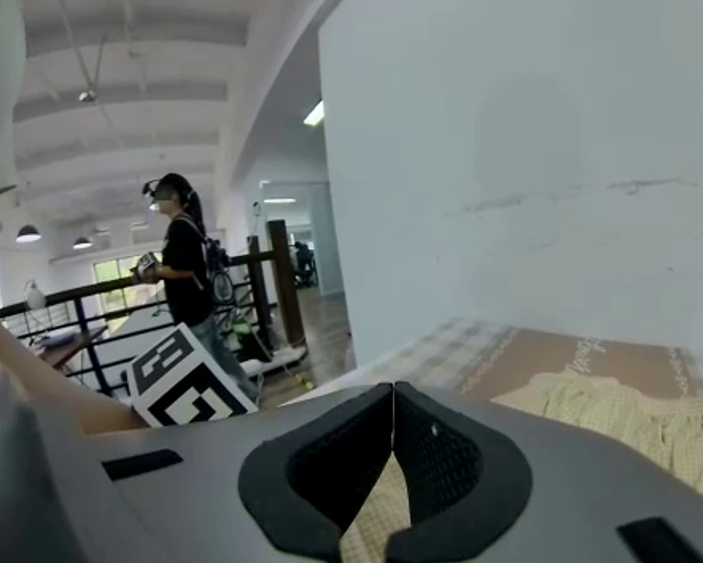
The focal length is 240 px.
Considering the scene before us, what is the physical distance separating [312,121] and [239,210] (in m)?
1.956

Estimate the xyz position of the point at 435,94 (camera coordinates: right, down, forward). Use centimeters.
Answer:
(20.1, -48.4, 49.4)

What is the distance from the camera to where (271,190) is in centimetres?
443.8

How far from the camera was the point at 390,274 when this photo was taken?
0.796m

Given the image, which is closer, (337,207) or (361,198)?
(361,198)

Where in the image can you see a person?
(178, 279)

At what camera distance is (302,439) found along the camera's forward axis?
0.069 m

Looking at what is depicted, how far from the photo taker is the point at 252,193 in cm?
409.9

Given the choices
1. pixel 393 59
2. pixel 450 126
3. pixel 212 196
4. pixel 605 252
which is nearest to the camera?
pixel 605 252

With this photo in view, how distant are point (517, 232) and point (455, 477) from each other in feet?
1.641

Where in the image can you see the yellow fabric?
(374, 517)

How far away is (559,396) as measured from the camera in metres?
0.235

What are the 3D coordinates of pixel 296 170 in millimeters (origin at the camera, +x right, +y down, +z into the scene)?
(-1119, -2147, 4462)

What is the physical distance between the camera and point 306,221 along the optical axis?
487.4cm

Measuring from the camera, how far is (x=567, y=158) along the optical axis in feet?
0.978

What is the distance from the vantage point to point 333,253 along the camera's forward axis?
16.215 feet

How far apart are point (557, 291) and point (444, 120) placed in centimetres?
48.2

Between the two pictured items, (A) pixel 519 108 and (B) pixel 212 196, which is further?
(B) pixel 212 196

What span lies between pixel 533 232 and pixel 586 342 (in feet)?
0.788
